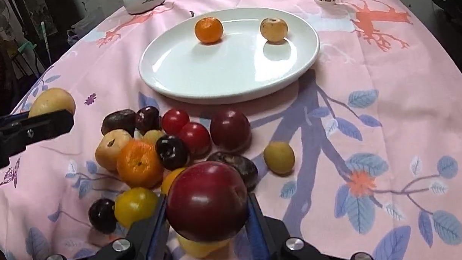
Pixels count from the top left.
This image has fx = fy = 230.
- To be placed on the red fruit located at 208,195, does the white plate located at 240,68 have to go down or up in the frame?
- Down
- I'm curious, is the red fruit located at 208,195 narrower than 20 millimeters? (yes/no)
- No
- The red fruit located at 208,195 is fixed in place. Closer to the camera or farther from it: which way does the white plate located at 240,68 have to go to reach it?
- Closer
